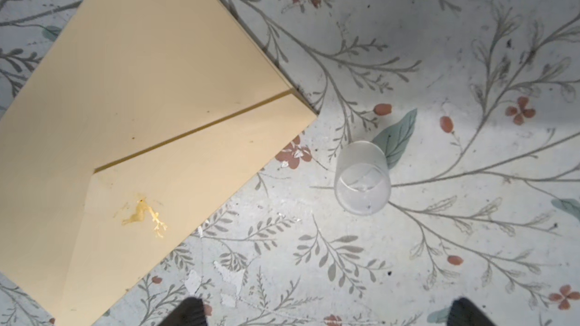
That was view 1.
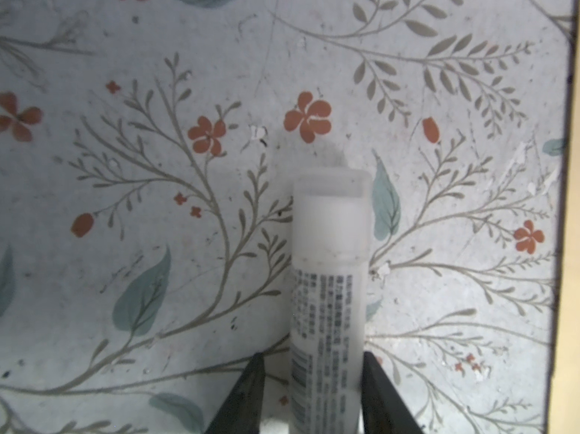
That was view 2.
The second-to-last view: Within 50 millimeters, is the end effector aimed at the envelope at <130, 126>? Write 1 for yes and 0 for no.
0
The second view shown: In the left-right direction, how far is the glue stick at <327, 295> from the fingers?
Right: 5 millimeters
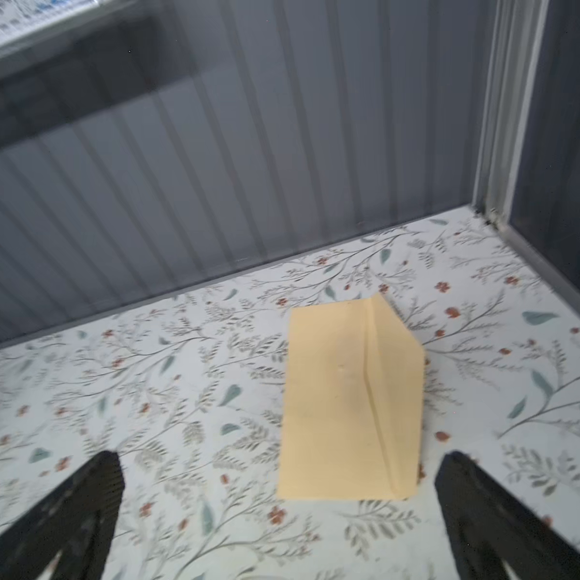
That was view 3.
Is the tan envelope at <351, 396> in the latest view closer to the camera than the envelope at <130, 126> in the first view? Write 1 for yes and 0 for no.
0
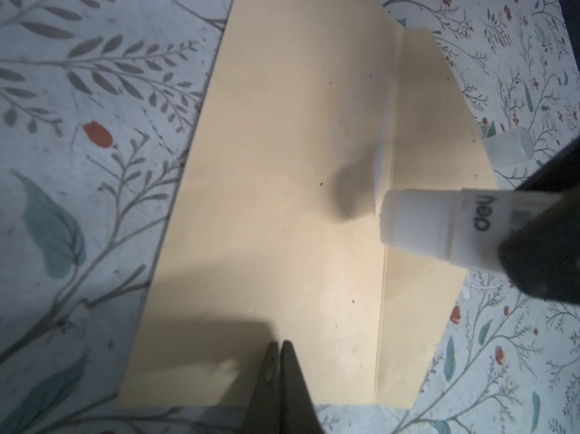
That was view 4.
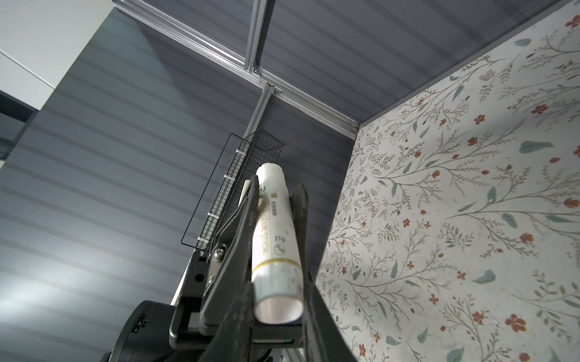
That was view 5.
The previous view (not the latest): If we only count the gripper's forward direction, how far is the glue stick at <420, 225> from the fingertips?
Roughly 13 millimeters
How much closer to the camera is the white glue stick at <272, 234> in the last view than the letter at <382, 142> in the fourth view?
39 millimeters
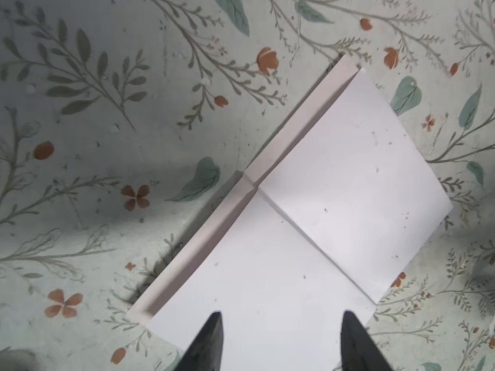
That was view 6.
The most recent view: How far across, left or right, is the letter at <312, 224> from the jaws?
Right: 20 millimeters
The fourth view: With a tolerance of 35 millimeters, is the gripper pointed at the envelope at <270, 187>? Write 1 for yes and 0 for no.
0
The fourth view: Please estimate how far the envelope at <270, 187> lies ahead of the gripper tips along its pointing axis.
Roughly 39 millimeters
